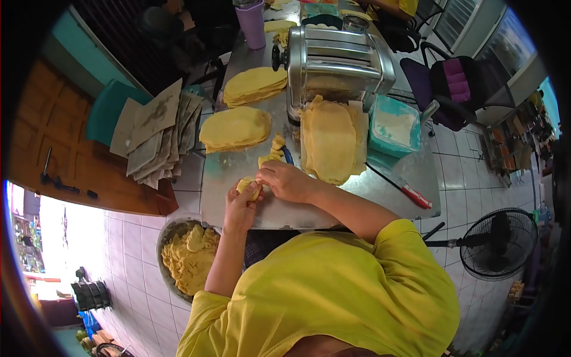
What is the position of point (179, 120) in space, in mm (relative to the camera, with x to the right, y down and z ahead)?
(-471, -260, 660)

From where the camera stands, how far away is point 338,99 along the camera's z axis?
0.44 metres

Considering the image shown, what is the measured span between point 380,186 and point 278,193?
0.916 feet

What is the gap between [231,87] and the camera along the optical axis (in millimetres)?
487

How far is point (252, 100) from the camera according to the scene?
520 mm

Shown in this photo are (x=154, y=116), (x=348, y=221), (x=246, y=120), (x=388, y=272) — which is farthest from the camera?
(x=154, y=116)

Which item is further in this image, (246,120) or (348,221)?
(246,120)

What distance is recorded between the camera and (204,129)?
459 millimetres

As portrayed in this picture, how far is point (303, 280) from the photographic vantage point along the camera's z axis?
0.22 metres

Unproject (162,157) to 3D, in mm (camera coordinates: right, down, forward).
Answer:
(-493, -90, 591)

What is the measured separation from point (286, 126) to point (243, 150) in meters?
0.14

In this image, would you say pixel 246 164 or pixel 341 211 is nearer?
pixel 341 211

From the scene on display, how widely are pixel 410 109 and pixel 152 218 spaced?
171.4 centimetres

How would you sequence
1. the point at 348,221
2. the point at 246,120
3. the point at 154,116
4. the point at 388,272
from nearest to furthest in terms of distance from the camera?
1. the point at 388,272
2. the point at 348,221
3. the point at 246,120
4. the point at 154,116

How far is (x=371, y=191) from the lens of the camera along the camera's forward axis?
1.451 feet

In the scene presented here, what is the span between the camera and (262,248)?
500mm

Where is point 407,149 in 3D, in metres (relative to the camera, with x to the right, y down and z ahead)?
(0.298, -0.078, 0.384)

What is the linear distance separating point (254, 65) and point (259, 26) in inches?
6.52

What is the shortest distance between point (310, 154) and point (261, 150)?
135 mm

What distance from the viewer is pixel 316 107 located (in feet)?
1.36

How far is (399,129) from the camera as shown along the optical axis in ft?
1.51

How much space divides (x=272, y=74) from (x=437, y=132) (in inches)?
57.37

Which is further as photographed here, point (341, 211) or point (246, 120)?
point (246, 120)
